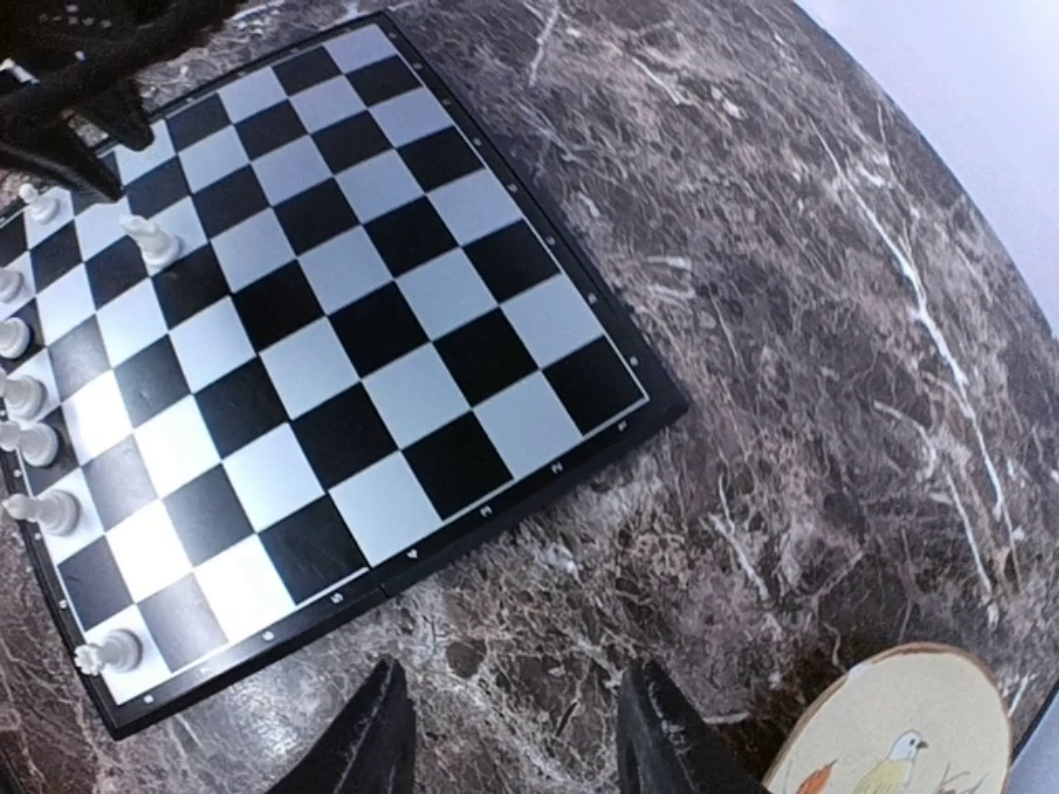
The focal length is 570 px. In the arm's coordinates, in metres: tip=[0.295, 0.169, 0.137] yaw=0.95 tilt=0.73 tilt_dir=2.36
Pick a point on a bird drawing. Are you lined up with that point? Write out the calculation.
Bird drawing: pixel (902, 760)
Where the gripper would land if lowered straight down: (474, 616)
Offset right in the picture ≈ 0.213 m
Offset up in the picture ≈ -0.101 m
Picture right, in the arm's axes = (cos(yaw), sin(yaw)) = (cos(0.95), sin(0.95)) = (0.582, 0.813)
Picture up, in the arm's axes = (-sin(yaw), cos(yaw)) = (-0.813, 0.582)
Move = offset right × picture right + offset up × picture up = 0.213 × (0.582, 0.813) + (-0.101) × (-0.813, 0.582) = (0.206, 0.114) m
Target = tip + move = (0.295, 0.169) + (0.206, 0.114) = (0.501, 0.283) m
Distance to move = √(0.206² + 0.114²) = 0.235 m
Lined up (within 0.02 m)? 0.235 ≥ 0.02, so no
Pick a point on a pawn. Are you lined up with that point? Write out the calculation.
Pawn: pixel (119, 652)
Where the gripper would land if lowered straight down: (474, 616)
Offset right in the picture ≈ -0.141 m
Offset up in the picture ≈ -0.022 m
Picture right, in the arm's axes = (cos(yaw), sin(yaw)) = (cos(0.95), sin(0.95)) = (0.582, 0.813)
Picture up, in the arm's axes = (-sin(yaw), cos(yaw)) = (-0.813, 0.582)
Move = offset right × picture right + offset up × picture up = -0.141 × (0.582, 0.813) + (-0.022) × (-0.813, 0.582) = (-0.064, -0.127) m
Target = tip + move = (0.295, 0.169) + (-0.064, -0.127) = (0.231, 0.042) m
Distance to move = √((-0.064)² + (-0.127)²) = 0.142 m
Lined up (within 0.02 m)? 0.142 ≥ 0.02, so no
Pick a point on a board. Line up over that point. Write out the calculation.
Board: pixel (381, 359)
Where the gripper would land if lowered straight down: (474, 616)
Offset right in the picture ≈ -0.039 m
Offset up in the picture ≈ 0.099 m
Picture right, in the arm's axes = (cos(yaw), sin(yaw)) = (cos(0.95), sin(0.95)) = (0.582, 0.813)
Picture up, in the arm's axes = (-sin(yaw), cos(yaw)) = (-0.813, 0.582)
Move = offset right × picture right + offset up × picture up = -0.039 × (0.582, 0.813) + 0.099 × (-0.813, 0.582) = (-0.103, 0.026) m
Target = tip + move = (0.295, 0.169) + (-0.103, 0.026) = (0.192, 0.195) m
Distance to move = √((-0.103)² + 0.026²) = 0.106 m
Lined up before the move (within 0.02 m)? 0.106 ≥ 0.02, so no
